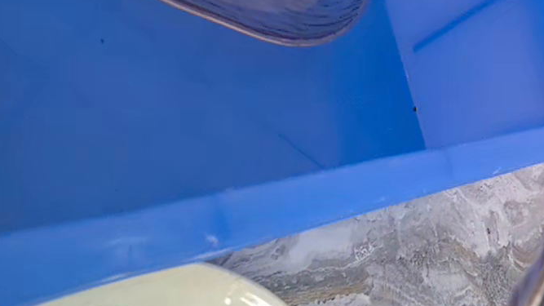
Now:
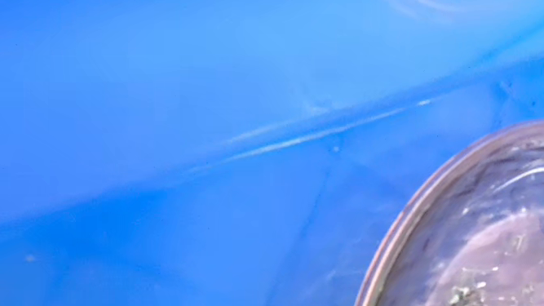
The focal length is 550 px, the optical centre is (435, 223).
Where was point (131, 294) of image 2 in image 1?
out of view
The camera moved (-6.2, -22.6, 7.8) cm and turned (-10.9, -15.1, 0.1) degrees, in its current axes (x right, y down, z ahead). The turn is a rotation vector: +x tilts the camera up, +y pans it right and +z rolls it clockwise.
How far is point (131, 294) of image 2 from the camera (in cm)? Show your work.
Same point in image 1: out of view, so can't triangulate
Depth by eye ~ 10.0 cm
